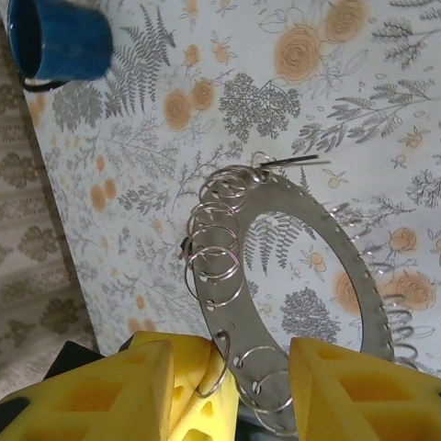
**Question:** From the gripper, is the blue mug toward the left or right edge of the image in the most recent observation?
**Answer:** Left

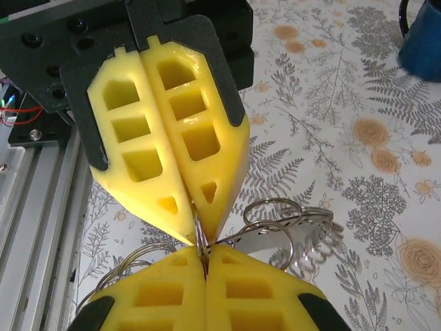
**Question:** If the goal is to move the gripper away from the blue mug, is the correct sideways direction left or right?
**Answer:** Left

